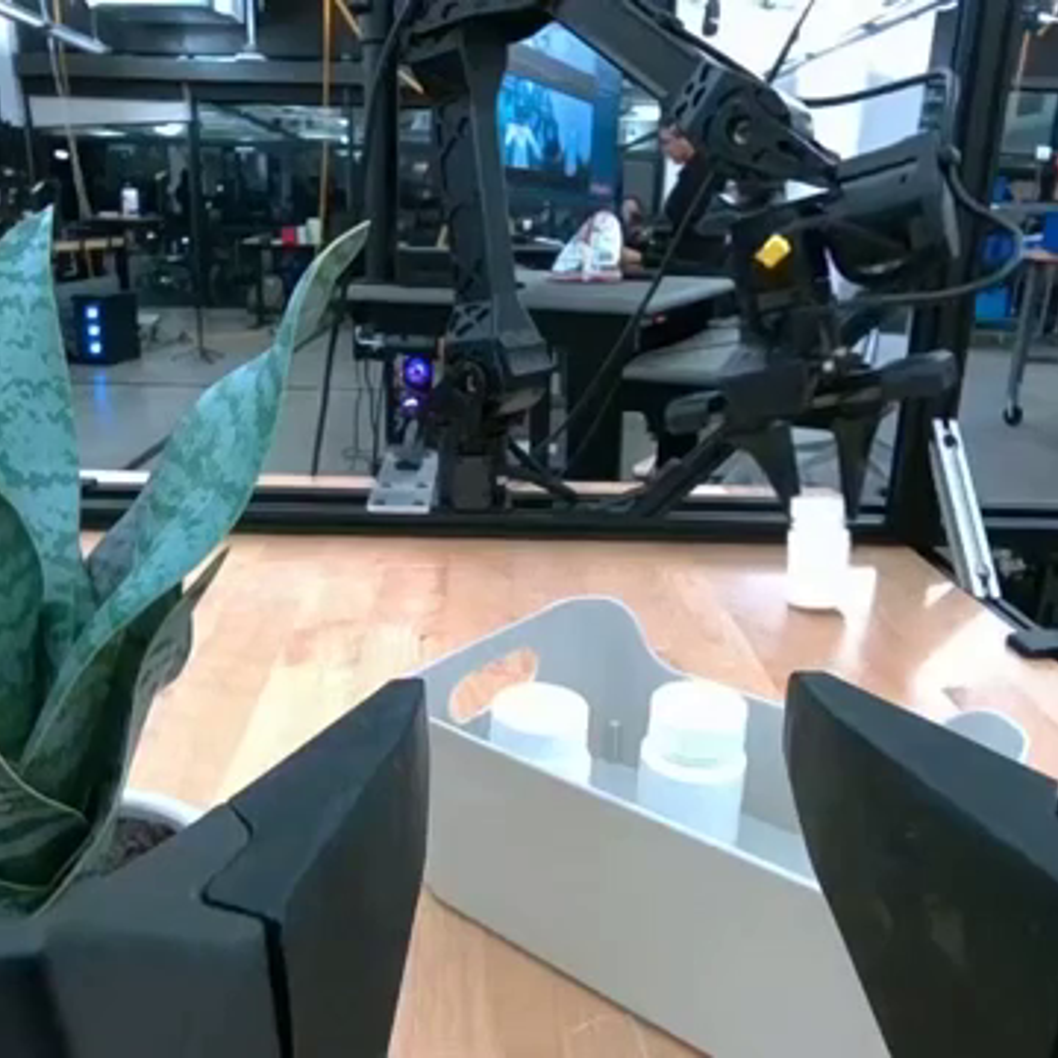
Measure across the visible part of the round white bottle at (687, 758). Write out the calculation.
True size ≈ 3.9 cm
Edge pixels: (641, 753), (746, 766)
Size in the image = √((746 - 641)² + (766 - 753)²) = 106 px
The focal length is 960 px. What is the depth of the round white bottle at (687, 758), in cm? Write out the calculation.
Distance from the camera = focal length · true size / size in the image = 960 · 3.9 / 106 = 35.3 cm
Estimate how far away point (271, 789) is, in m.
0.077
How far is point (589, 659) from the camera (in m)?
0.431
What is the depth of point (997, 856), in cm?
6.7
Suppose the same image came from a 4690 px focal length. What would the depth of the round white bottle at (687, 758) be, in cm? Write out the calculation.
Distance from the camera = focal length · true size / size in the image = 4690 · 3.9 / 106 = 172.6 cm
